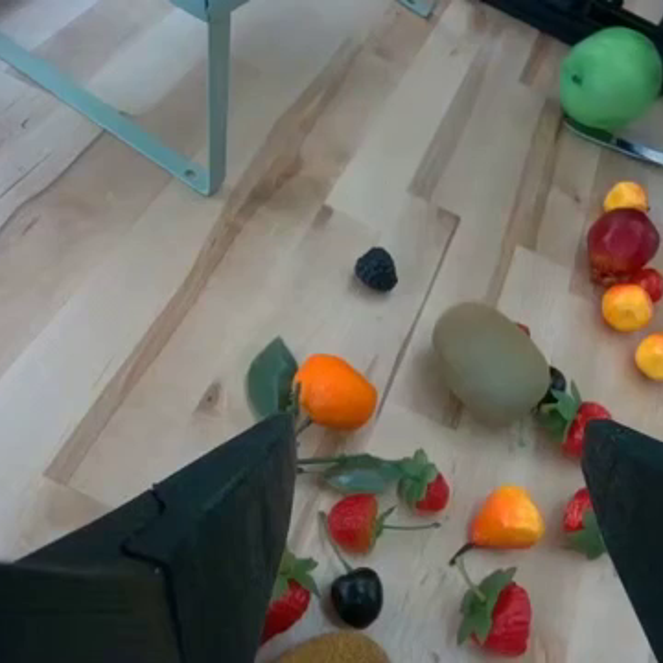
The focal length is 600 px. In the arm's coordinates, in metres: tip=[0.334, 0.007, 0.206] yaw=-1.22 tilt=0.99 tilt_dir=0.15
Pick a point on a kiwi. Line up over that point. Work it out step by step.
Kiwi: at (490, 360)
Where the gripper would land: (291, 616)
Gap right in the image: about 0.091 m
Gap up in the image: about 0.126 m
Image right, in the arm's axes = (cos(yaw), sin(yaw)) = (cos(-1.22), sin(-1.22)) = (0.344, -0.939)
Image up, in the arm's axes = (-sin(yaw), cos(yaw)) = (0.939, 0.344)
Move = gap right * image right + gap up * image up = 0.091 * (0.344, -0.939) + 0.126 * (0.939, 0.344) = (0.150, -0.042) m
Goal = tip + move = (0.334, 0.007) + (0.150, -0.042) = (0.484, -0.035) m
Length of the move = sqrt(0.150^2 + (-0.042)^2) = 0.156 m
Lined up before the move (within 0.02 m)? 0.156 >= 0.02, so no
